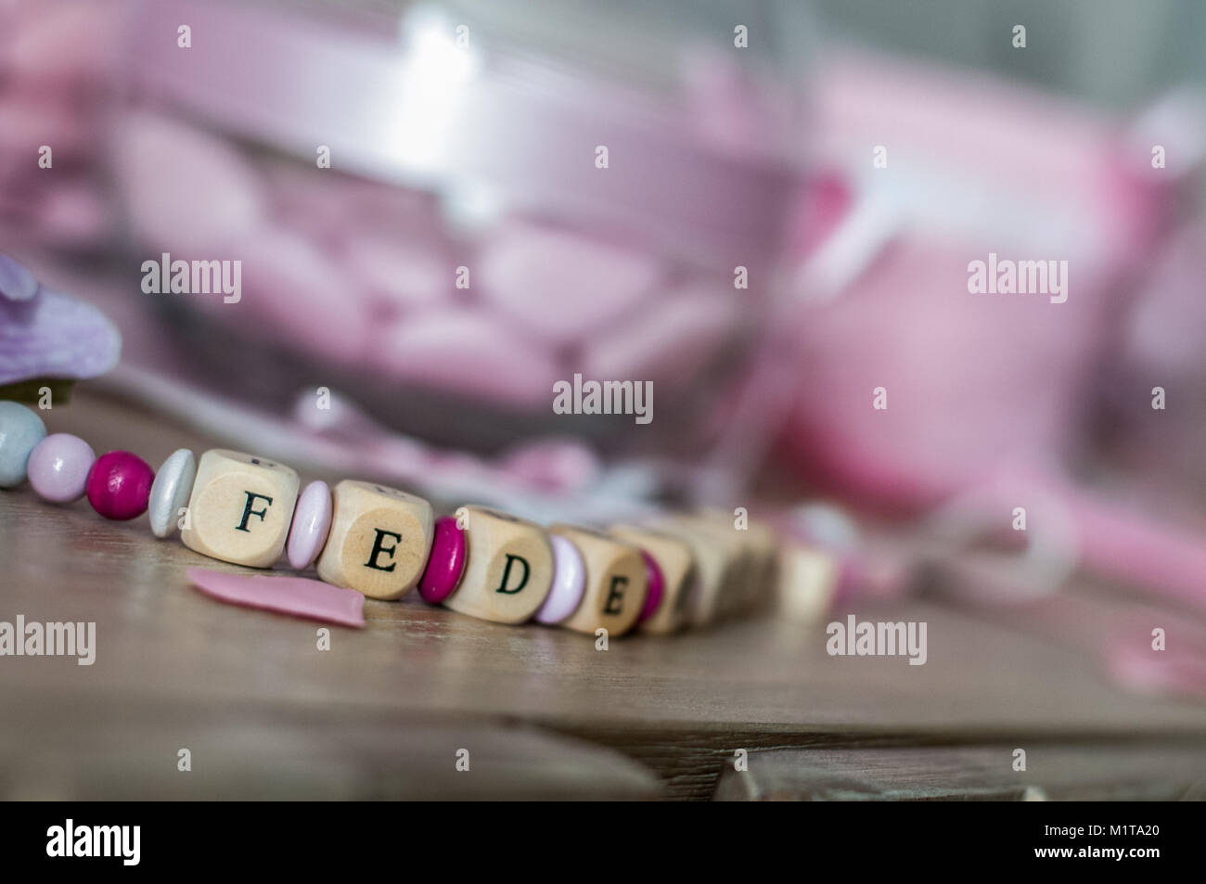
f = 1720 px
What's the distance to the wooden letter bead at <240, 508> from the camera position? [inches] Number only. 6.4
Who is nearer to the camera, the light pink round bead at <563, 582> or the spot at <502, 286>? light pink round bead at <563, 582>
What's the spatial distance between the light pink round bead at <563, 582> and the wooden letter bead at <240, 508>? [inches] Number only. 1.3
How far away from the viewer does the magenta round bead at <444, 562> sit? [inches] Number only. 6.7
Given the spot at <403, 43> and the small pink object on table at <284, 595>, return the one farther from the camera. spot at <403, 43>
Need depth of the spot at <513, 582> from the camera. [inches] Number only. 6.8
